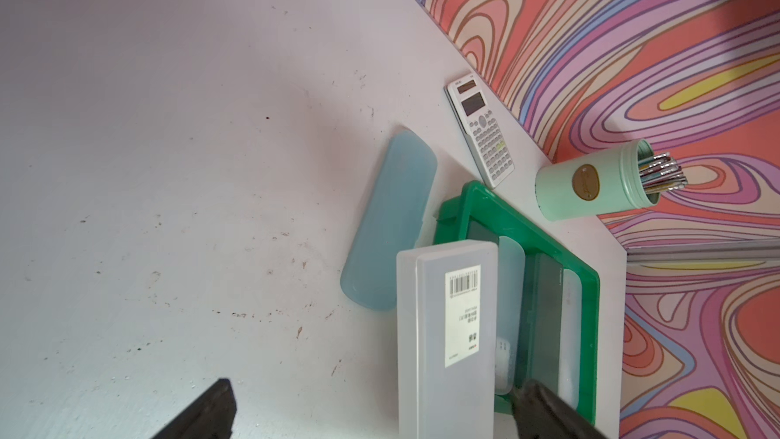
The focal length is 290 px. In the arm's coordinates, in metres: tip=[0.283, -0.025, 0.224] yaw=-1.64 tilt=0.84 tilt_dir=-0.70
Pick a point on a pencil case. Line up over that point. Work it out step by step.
Pencil case: pixel (427, 403)
Going straight down, the gripper lands at: (247, 325)
Offset right in the image ≈ 0.084 m
Offset up in the image ≈ -0.037 m
Image right, in the arm's axes = (cos(yaw), sin(yaw)) = (cos(-1.64), sin(-1.64)) = (-0.069, -0.998)
Image up, in the arm's axes = (-sin(yaw), cos(yaw)) = (0.998, -0.069)
Move = offset right * image right + offset up * image up = 0.084 * (-0.069, -0.998) + (-0.037) * (0.998, -0.069) = (-0.043, -0.081) m
New position = tip + move = (0.283, -0.025) + (-0.043, -0.081) = (0.240, -0.106) m
Length of the move = sqrt((-0.043)^2 + (-0.081)^2) = 0.092 m
Lined up before the move (within 0.02 m)? 0.092 >= 0.02, so no
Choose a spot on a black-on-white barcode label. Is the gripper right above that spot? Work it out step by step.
Black-on-white barcode label: pixel (463, 312)
Going straight down, the gripper lands at: (247, 325)
Offset right in the image ≈ 0.110 m
Offset up in the image ≈ 0.016 m
Image right, in the arm's axes = (cos(yaw), sin(yaw)) = (cos(-1.64), sin(-1.64)) = (-0.069, -0.998)
Image up, in the arm's axes = (-sin(yaw), cos(yaw)) = (0.998, -0.069)
Move = offset right * image right + offset up * image up = 0.110 * (-0.069, -0.998) + 0.016 * (0.998, -0.069) = (0.008, -0.111) m
New position = tip + move = (0.283, -0.025) + (0.008, -0.111) = (0.291, -0.136) m
Length of the move = sqrt(0.008^2 + (-0.111)^2) = 0.111 m
Lined up (within 0.02 m)? 0.111 >= 0.02, so no
